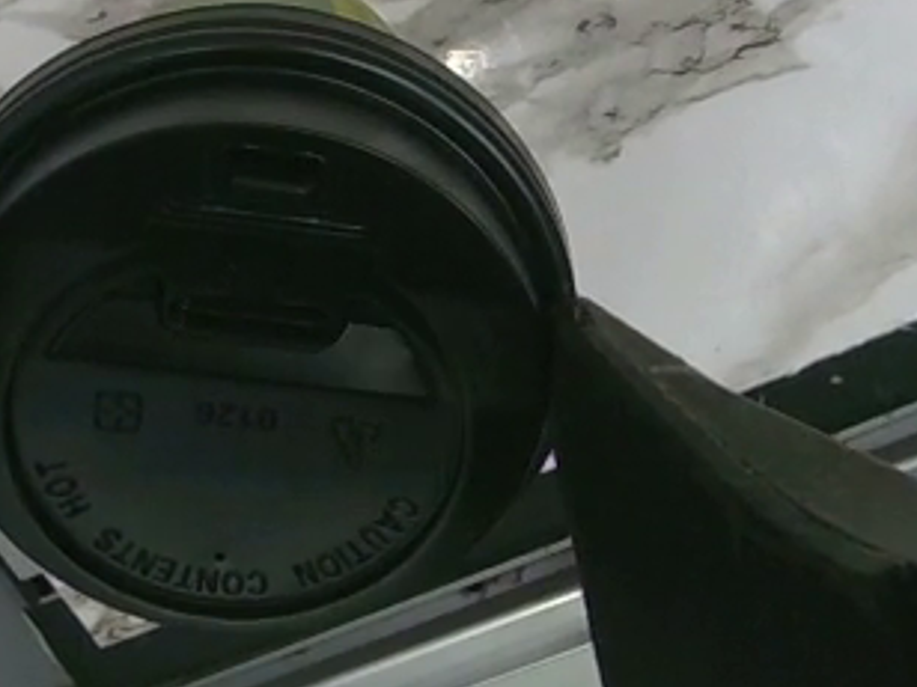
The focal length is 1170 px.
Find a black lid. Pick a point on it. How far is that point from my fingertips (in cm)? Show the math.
Where the fingertips would meet: at (240, 325), depth ≈ 14.9 cm
Black lid: at (245, 260), depth ≈ 14.2 cm
Ahead = object depth − fingertip depth = 14.2 − 14.9 = -0.7 cm
Right of the fingertips ≈ 0.1 cm
Down from the fingertips ≈ -0.9 cm
Straight-line distance = √(ahead² + right² + down²) = √((-0.7)² + 0.1² + (-0.9)²) = 1.1 cm
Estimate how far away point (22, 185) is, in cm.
14.1
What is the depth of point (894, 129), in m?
0.25
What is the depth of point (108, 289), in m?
0.14
